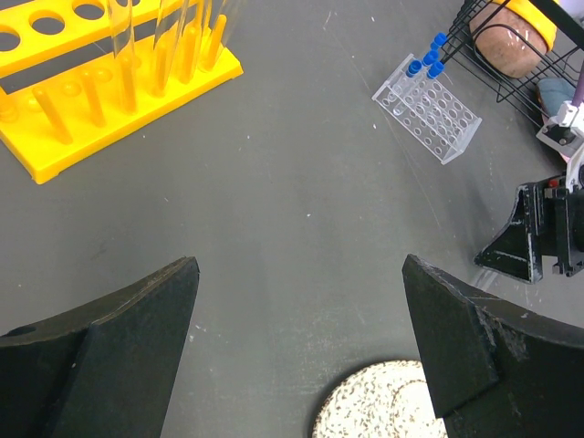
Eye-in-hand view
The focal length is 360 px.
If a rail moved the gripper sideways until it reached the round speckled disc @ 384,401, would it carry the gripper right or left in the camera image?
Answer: right
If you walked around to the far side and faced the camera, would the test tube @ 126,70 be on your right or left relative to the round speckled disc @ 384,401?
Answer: right
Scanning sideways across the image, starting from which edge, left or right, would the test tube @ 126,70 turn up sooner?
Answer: left
